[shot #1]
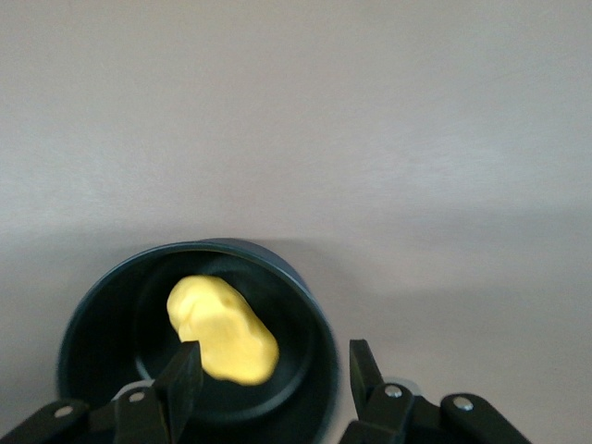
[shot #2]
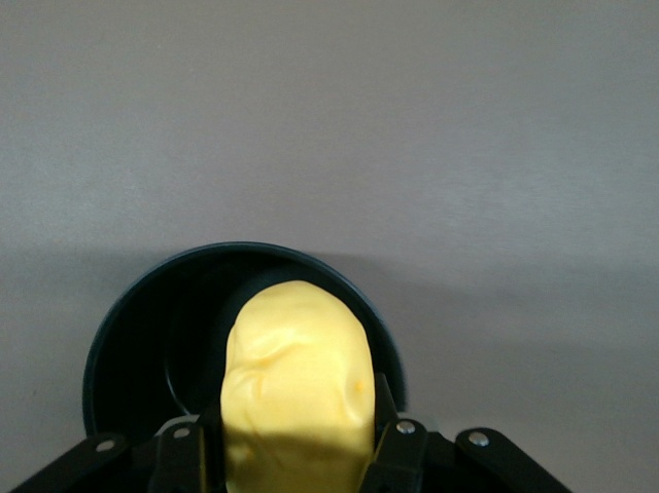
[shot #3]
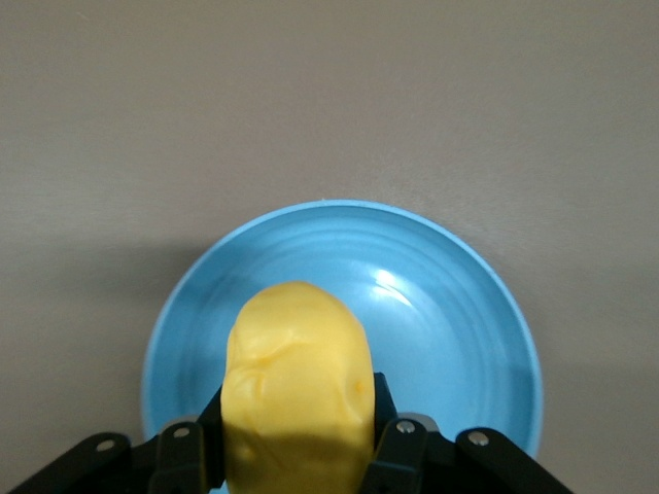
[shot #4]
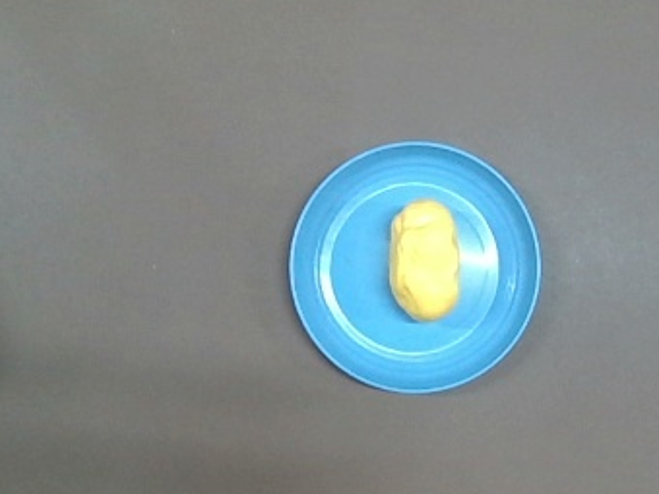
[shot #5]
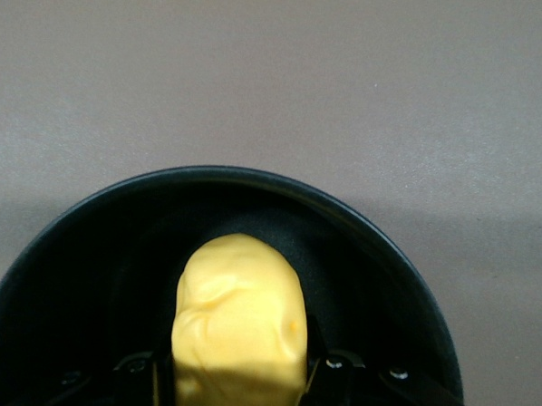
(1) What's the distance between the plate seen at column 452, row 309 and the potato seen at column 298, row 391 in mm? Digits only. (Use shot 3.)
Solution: 121
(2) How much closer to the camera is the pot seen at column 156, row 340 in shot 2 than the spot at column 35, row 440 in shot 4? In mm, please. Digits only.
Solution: 354
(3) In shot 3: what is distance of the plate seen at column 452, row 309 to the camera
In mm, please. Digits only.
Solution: 211
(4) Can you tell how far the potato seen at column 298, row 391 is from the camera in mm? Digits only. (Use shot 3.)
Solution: 114
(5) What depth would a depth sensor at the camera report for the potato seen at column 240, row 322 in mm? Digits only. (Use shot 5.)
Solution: 114
